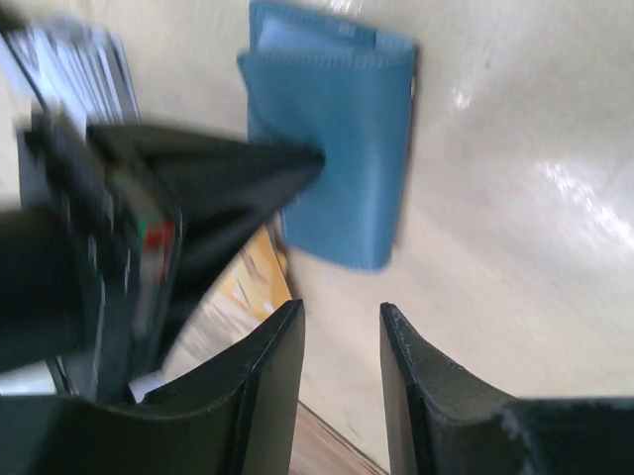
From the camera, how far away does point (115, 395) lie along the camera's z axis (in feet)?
0.551

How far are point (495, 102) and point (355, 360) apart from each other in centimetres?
21.1

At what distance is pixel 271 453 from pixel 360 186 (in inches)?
4.63

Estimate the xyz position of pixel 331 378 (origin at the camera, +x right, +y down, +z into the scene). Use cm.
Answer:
(1.2, 11.2, 33.9)

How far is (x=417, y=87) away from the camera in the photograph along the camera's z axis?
161 millimetres

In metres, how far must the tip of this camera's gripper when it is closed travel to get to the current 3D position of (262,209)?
0.062

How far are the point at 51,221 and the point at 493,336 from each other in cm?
19.9

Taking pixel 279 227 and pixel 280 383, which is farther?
pixel 279 227

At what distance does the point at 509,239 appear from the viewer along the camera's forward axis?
0.177 metres

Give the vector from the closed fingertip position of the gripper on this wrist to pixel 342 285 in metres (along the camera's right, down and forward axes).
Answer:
(0.008, 0.004, 0.115)

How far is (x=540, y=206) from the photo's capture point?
0.161 m

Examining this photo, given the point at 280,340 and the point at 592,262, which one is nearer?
the point at 280,340

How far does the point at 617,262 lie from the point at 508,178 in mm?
54

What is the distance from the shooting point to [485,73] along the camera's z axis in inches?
5.74

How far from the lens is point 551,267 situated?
0.173 metres

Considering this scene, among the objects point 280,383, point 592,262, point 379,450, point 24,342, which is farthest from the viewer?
point 379,450

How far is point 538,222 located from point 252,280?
0.630 feet

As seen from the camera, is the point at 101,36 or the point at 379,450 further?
the point at 379,450

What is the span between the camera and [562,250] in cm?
16.6

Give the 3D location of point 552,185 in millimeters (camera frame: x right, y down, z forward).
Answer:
(90, -20, 153)

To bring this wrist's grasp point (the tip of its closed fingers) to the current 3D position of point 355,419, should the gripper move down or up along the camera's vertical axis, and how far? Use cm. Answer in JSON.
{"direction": "down", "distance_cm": 12.9}

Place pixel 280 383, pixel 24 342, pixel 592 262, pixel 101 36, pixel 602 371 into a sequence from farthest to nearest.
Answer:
1. pixel 101 36
2. pixel 602 371
3. pixel 592 262
4. pixel 24 342
5. pixel 280 383

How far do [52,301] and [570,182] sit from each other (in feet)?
0.586

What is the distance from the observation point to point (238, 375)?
0.279 feet

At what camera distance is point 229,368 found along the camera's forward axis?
0.291 ft

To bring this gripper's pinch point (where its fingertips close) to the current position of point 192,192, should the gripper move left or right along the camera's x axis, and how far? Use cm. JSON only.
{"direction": "left", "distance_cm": 4.9}

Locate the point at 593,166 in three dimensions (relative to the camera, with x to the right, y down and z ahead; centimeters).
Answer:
(9.9, -2.5, 14.1)
